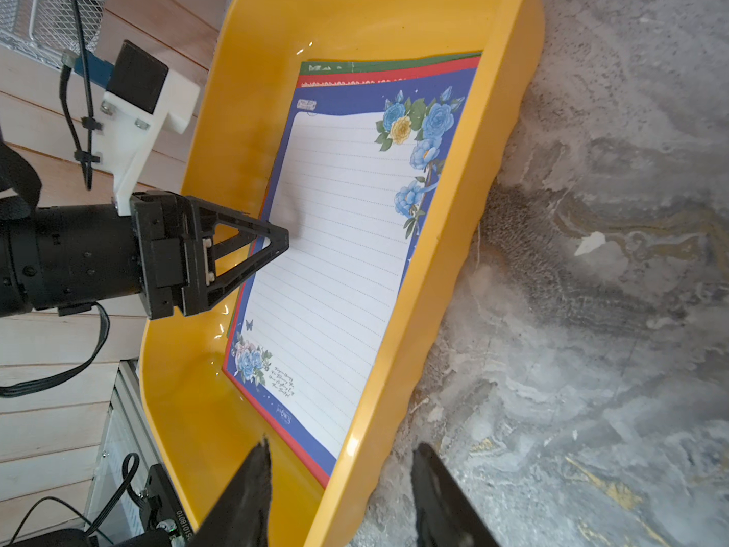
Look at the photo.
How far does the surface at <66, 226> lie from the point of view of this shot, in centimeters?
17.1 cm
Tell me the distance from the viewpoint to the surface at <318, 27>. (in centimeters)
27.7 cm
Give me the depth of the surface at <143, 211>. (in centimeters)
17.4 cm
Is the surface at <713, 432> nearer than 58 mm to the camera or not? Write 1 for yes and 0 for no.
0
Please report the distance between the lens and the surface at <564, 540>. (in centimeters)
15.2 cm
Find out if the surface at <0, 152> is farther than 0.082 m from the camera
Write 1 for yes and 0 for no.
1
